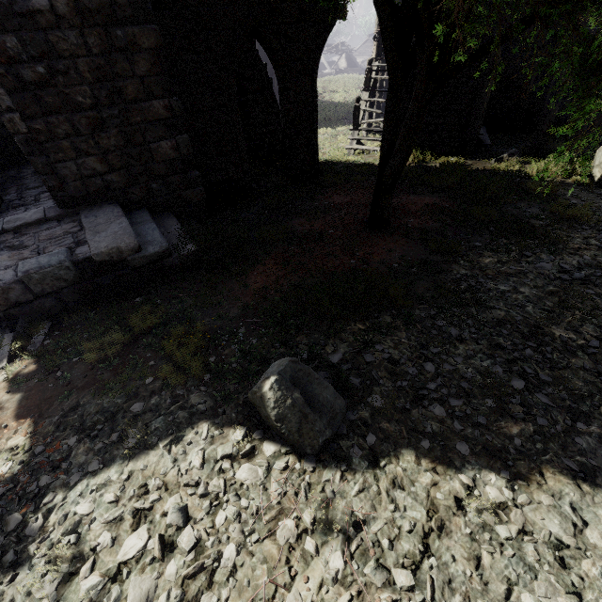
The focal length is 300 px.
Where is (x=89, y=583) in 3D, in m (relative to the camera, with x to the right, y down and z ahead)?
(-1.84, 2.47, 2.62)

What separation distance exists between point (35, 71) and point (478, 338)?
29.8 ft

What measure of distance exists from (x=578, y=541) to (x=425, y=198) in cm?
850

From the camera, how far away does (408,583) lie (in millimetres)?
2467

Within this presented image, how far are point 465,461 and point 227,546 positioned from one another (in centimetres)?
255

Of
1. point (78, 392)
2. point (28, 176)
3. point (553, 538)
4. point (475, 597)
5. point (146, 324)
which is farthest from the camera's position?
point (28, 176)

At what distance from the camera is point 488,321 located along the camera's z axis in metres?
4.90

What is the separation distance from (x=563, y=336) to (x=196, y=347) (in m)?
5.67

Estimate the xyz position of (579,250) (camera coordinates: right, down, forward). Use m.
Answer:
(5.96, -1.07, 6.43)

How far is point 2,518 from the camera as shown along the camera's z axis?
3127 mm

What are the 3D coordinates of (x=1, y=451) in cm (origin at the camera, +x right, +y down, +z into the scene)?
(-371, 187, 372)

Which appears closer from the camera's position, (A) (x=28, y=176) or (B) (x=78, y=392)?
(B) (x=78, y=392)

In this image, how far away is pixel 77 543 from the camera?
290 centimetres

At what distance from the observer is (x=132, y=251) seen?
6016 mm

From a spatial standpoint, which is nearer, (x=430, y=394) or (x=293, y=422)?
(x=293, y=422)

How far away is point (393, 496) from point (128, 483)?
2.84 metres

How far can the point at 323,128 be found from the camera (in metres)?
19.2

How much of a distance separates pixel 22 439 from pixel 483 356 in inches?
247

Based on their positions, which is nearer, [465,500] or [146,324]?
[465,500]

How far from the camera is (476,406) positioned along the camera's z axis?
12.2 ft

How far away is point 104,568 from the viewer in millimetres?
2729

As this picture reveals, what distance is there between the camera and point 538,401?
374 cm

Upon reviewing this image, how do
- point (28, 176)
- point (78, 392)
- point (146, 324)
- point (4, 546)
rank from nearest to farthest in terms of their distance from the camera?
point (4, 546), point (78, 392), point (146, 324), point (28, 176)
